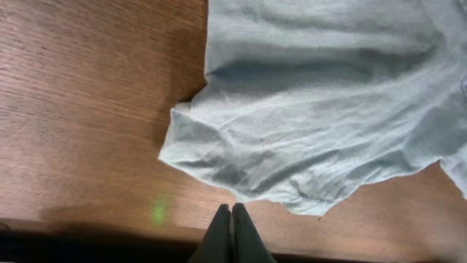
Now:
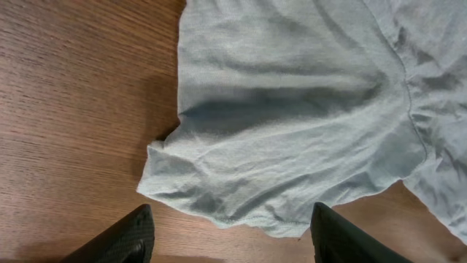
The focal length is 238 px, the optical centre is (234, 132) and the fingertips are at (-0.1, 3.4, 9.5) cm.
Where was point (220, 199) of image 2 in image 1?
[243, 171]
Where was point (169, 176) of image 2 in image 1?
[192, 143]
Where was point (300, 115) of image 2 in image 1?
[340, 78]
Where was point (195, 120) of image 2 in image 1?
[223, 81]
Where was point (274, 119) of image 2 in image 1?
[312, 82]
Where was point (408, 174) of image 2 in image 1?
[453, 152]
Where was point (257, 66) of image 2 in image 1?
[296, 20]
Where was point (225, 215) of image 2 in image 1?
[247, 188]
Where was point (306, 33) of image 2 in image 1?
out of view
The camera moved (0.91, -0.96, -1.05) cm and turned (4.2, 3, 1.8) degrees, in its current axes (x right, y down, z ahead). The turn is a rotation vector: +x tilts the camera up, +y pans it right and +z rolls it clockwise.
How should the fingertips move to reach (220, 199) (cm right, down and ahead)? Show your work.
Same point in image 1: (243, 171)
Lens distortion: small
Corrected for the turn = (243, 171) rotated by (-4.2, -3, -1.8) degrees = (232, 189)
Shift in x = 232 − 220 = 12 px
Pixels from centre = 232 − 234 = -2 px
Depth = (focal length × move right − pixels from centre × move ahead) / shift = (238 × 0.91 − (-2) × (-1.05)) / 12 = (216.58 − 2.1) / 12 = 214.48 / 12 = 17.9 cm
Right of the camera = (x − centre x) × depth / focal length = (220 − 234) × 17.9 / 238 = -1.1 cm
Down from the camera = (y − centre y) × depth / focal length = (199 − 132) × 17.9 / 238 = 5.0 cm
From the fingertips = (right, down, depth) − fingertips = (-1.1, 5.0, 17.9) − (-0.1, 3.4, 9.5) = (-1.0, 1.6, 8.4) cm
Between the fingers? no
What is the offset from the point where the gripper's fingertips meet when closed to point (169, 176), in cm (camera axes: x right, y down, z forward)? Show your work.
Same point in image 1: (192, 143)
Lens distortion: small
Corrected for the turn = (192, 143) rotated by (-4.2, -3, -1.8) degrees = (179, 162)
Shift in y = 162 − 176 = -14 px
Pixels from centre = 162 − 132 = 30 px
Depth = (focal length × move down − pixels from centre × move ahead) / shift = (238 × (-0.96) − 30 × (-1.05)) / (-14) = (-228.48 − (-31.5)) / (-14) = -196.98 / (-14) = 14.1 cm
Right of the camera = (x − centre x) × depth / focal length = (169 − 234) × 14.1 / 238 = -3.9 cm
Down from the camera = (y − centre y) × depth / focal length = (176 − 132) × 14.1 / 238 = 2.6 cm
From the fingertips = (right, down, depth) − fingertips = (-3.9, 2.6, 14.1) − (-0.1, 3.4, 9.5) = (-3.8, -0.8, 4.6) cm
Between the fingers? no
